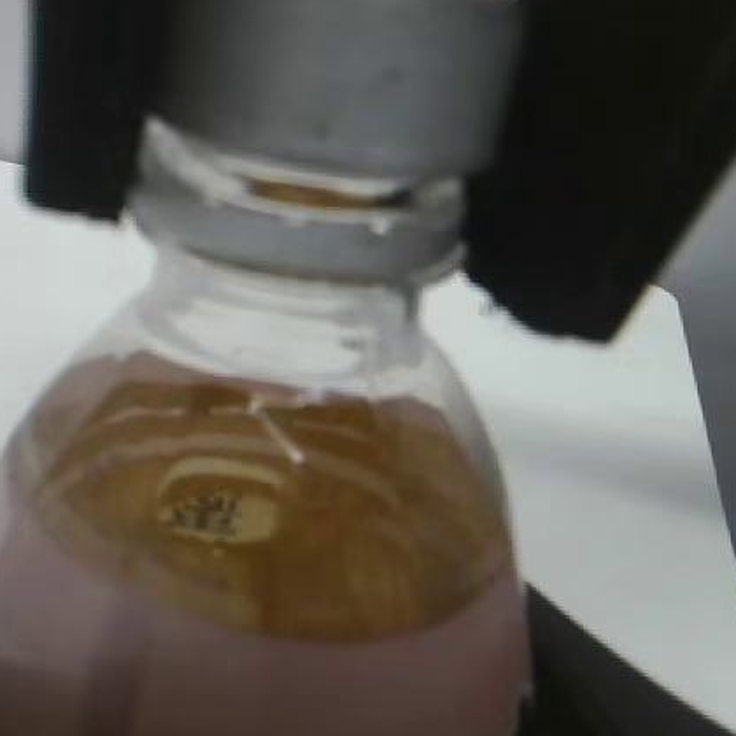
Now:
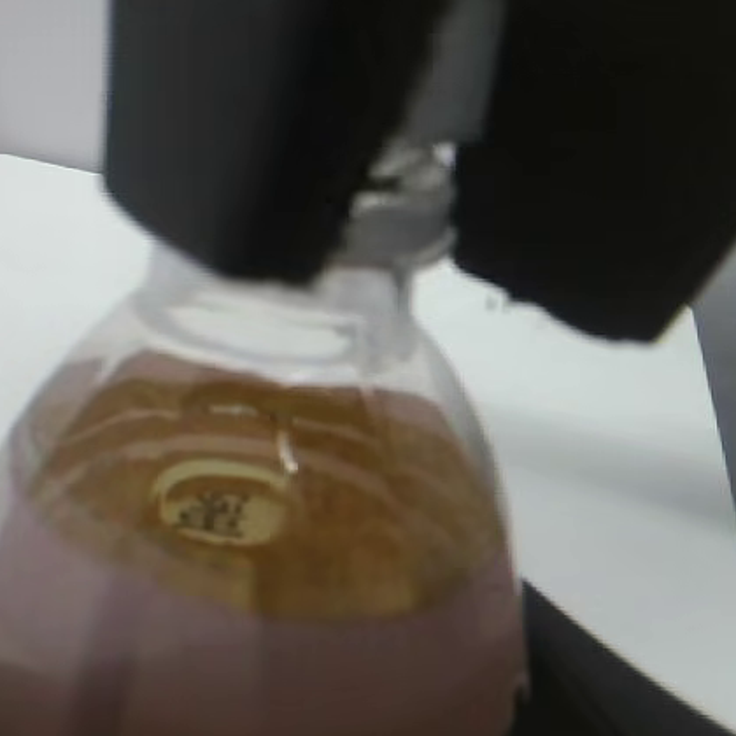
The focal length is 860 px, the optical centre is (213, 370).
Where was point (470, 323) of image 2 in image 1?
[458, 320]
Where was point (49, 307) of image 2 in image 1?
[39, 312]
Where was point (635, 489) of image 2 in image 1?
[623, 483]
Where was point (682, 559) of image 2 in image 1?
[670, 552]
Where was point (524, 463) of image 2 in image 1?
[514, 459]
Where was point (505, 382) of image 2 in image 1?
[493, 379]
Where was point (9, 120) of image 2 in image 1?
out of view
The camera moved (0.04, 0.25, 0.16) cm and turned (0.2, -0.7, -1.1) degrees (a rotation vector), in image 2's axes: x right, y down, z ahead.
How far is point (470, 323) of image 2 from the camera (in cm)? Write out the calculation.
In image 1: (458, 320)
Lens distortion: small
Without the rotation = (458, 320) rotated by (-0.2, 0.7, 1.1) degrees = (470, 328)
Parallax in y = 328 - 323 = 5 px, too small to triangulate
Depth ≈ 49.5 cm
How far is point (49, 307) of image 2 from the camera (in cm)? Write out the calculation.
In image 1: (39, 312)
Lens distortion: small
Without the rotation = (39, 312) rotated by (-0.2, 0.7, 1.1) degrees = (51, 312)
Parallax in y = 312 - 307 = 5 px, too small to triangulate
Depth ≈ 47.1 cm
